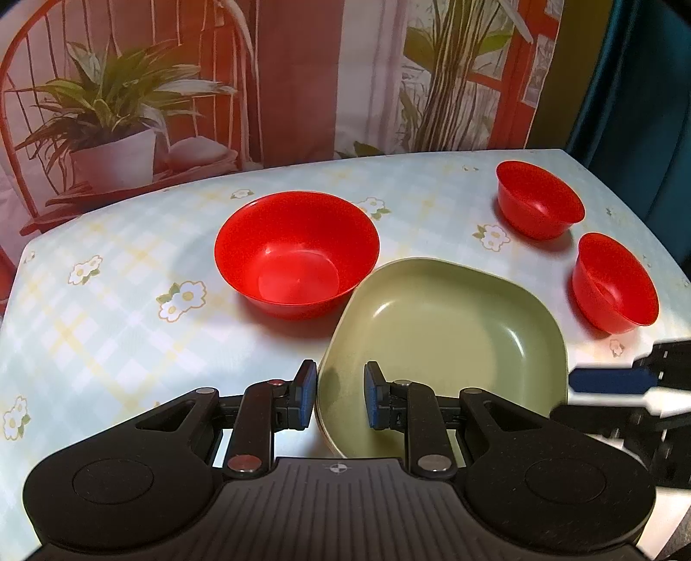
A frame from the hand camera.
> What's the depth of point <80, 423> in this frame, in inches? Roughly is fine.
7
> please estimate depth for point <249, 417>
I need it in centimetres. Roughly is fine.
8
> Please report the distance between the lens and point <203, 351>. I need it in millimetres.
215
